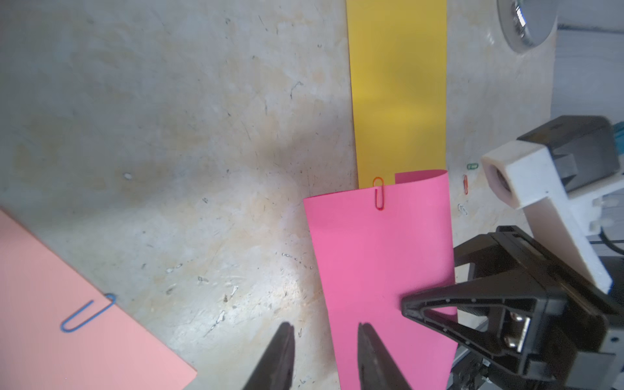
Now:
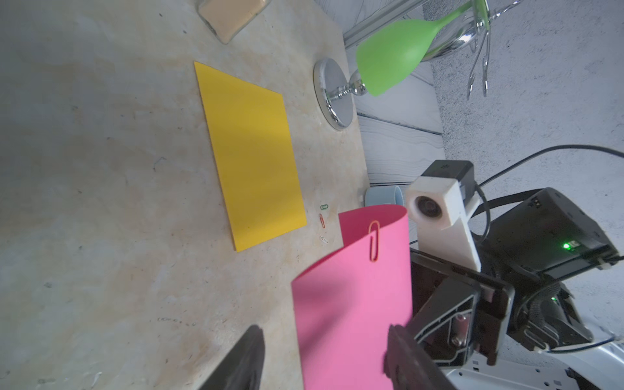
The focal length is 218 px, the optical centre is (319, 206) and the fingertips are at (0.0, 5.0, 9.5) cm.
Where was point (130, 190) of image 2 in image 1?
[269, 118]
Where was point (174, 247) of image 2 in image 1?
[301, 185]
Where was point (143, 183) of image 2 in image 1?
[280, 110]
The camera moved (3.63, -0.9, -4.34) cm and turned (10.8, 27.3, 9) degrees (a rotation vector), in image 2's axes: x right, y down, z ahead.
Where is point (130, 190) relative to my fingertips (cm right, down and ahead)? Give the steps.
Same point in image 1: (269, 118)
Lens distortion: small, but non-square pixels can throw off triangulation
Estimated depth ≈ 18.3 cm
Right of the camera = (x − centre x) × depth ÷ focal length = (130 − 319) × 18.3 ÷ 218 = -15.9 cm
Down from the camera = (y − centre y) × depth ÷ focal length = (190 − 206) × 18.3 ÷ 218 = -1.3 cm
Offset = (right, down, depth) − fingertips = (-15.9, -1.3, 18.3) − (0.0, 5.0, 9.5) = (-15.9, -6.3, 8.8) cm
Would closing now pinch that exact spot? no
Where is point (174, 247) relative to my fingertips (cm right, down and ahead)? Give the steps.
Same point in image 1: (301, 185)
Lens distortion: small
With the camera's turn undone = (301, 185) rotated by (-10.8, -27.3, -9) degrees = (182, 240)
Parallax in x = 182 − 174 = 8 px, too small to triangulate
Estimated depth ≈ 20.6 cm
Right of the camera ≈ -13.8 cm
Down from the camera ≈ 3.6 cm
Offset = (right, down, depth) − fingertips = (-13.8, 3.6, 20.6) − (0.0, 5.0, 9.5) = (-13.8, -1.4, 11.1) cm
Would closing now pinch that exact spot? no
